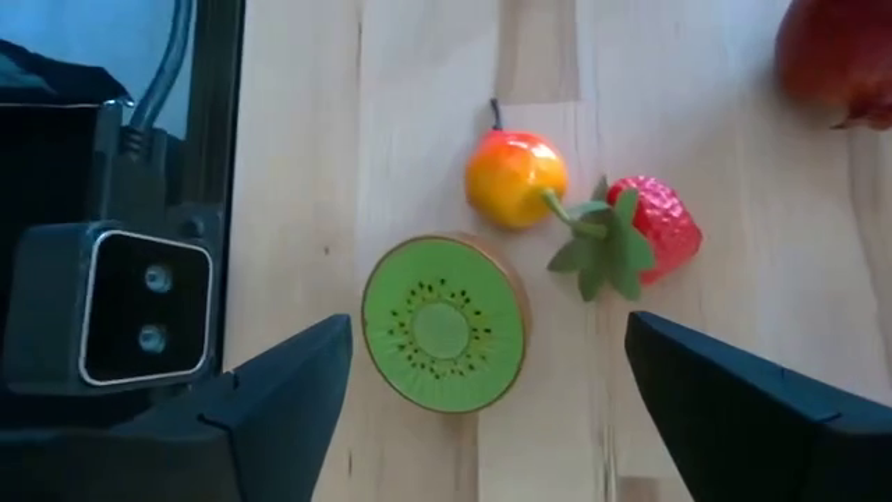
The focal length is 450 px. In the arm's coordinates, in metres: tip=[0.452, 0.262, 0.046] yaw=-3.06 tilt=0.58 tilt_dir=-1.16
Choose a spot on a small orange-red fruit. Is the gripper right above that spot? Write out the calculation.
Small orange-red fruit: pixel (514, 176)
Where the gripper would land: (503, 328)
Error right in the picture ≈ 0.004 m
Error up in the picture ≈ 0.045 m
Picture right, in the arm's axes = (cos(yaw), sin(yaw)) = (cos(-3.06), sin(-3.06)) = (-0.997, -0.082)
Picture up, in the arm's axes = (-sin(yaw), cos(yaw)) = (0.082, -0.997)
Move = error right * picture right + error up * picture up = 0.004 * (-0.997, -0.082) + 0.045 * (0.082, -0.997) = (0.000, -0.045) m
Target = tip + move = (0.452, 0.262) + (0.000, -0.045) = (0.452, 0.217) m
Distance to move = sqrt(0.000^2 + (-0.045)^2) = 0.045 m
Lined up (within 0.02 m)? 0.045 >= 0.02, so no
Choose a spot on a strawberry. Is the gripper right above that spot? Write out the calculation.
Strawberry: pixel (655, 222)
Where the gripper would land: (503, 328)
Error right in the picture ≈ 0.042 m
Error up in the picture ≈ 0.029 m
Picture right, in the arm's axes = (cos(yaw), sin(yaw)) = (cos(-3.06), sin(-3.06)) = (-0.997, -0.082)
Picture up, in the arm's axes = (-sin(yaw), cos(yaw)) = (0.082, -0.997)
Move = error right * picture right + error up * picture up = 0.042 * (-0.997, -0.082) + 0.029 * (0.082, -0.997) = (-0.039, -0.032) m
Target = tip + move = (0.452, 0.262) + (-0.039, -0.032) = (0.413, 0.230) m
Distance to move = sqrt((-0.039)^2 + (-0.032)^2) = 0.050 m
Lined up (within 0.02 m)? 0.050 >= 0.02, so no
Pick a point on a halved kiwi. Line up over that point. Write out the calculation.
Halved kiwi: pixel (445, 342)
Where the gripper would land: (503, 328)
Error right in the picture ≈ -0.016 m
Error up in the picture ≈ -0.004 m
Picture right, in the arm's axes = (cos(yaw), sin(yaw)) = (cos(-3.06), sin(-3.06)) = (-0.997, -0.082)
Picture up, in the arm's axes = (-sin(yaw), cos(yaw)) = (0.082, -0.997)
Move = error right * picture right + error up * picture up = -0.016 * (-0.997, -0.082) + (-0.004) * (0.082, -0.997) = (0.016, 0.005) m
Target = tip + move = (0.452, 0.262) + (0.016, 0.005) = (0.468, 0.267) m
Distance to move = sqrt(0.016^2 + 0.005^2) = 0.017 m
Lined up before moving (within 0.02 m)? 0.017 < 0.02, so yes
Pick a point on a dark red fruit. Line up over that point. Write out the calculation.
Dark red fruit: pixel (836, 63)
Where the gripper would land: (503, 328)
Error right in the picture ≈ 0.093 m
Error up in the picture ≈ 0.072 m
Picture right, in the arm's axes = (cos(yaw), sin(yaw)) = (cos(-3.06), sin(-3.06)) = (-0.997, -0.082)
Picture up, in the arm's axes = (-sin(yaw), cos(yaw)) = (0.082, -0.997)
Move = error right * picture right + error up * picture up = 0.093 * (-0.997, -0.082) + 0.072 * (0.082, -0.997) = (-0.087, -0.079) m
Target = tip + move = (0.452, 0.262) + (-0.087, -0.079) = (0.365, 0.183) m
Distance to move = sqrt((-0.087)^2 + (-0.079)^2) = 0.118 m
Lined up before moving (within 0.02 m)? 0.118 >= 0.02, so no
